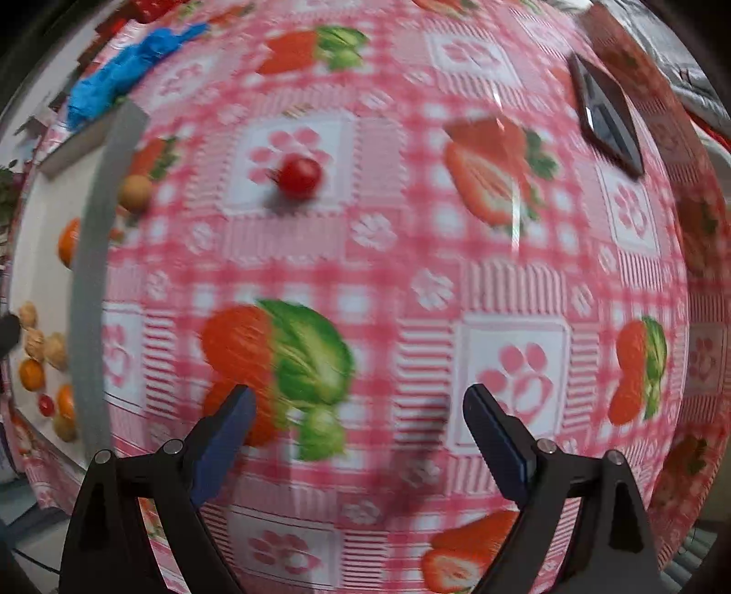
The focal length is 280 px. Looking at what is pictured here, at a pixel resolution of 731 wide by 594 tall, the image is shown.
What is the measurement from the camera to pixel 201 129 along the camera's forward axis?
0.145 m

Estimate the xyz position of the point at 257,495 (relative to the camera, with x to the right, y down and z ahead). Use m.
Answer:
(-0.059, 0.107, 0.131)

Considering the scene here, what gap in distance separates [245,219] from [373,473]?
0.500 feet

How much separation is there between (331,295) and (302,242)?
1.22 inches

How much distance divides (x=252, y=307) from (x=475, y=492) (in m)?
0.160

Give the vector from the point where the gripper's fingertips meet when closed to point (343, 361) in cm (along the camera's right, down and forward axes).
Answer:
(-0.9, -1.3, 0.5)

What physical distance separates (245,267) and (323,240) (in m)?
0.043

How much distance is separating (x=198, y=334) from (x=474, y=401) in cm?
14.2

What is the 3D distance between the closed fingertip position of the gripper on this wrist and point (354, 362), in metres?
0.014

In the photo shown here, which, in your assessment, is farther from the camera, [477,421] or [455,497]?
[455,497]

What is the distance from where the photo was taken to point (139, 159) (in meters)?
0.147

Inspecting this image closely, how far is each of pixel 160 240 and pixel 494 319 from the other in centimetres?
20.1

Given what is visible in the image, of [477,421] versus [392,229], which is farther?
[392,229]

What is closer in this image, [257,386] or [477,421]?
[477,421]

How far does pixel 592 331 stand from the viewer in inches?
5.05

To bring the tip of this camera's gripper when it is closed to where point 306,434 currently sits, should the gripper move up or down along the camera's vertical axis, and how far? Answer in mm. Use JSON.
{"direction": "down", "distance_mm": 25}

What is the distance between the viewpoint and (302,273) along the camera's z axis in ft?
0.449

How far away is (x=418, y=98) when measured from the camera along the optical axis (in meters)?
0.140

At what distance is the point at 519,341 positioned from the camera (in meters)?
0.129

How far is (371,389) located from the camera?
13.2cm

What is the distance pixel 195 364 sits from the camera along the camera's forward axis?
0.136 meters

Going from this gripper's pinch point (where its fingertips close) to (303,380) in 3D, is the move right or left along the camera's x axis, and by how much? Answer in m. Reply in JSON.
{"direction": "left", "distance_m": 0.028}

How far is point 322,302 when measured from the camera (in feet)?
0.445

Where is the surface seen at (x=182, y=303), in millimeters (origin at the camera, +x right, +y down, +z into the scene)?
(-101, -5, 139)

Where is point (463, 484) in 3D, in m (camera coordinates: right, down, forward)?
(0.058, 0.095, 0.127)
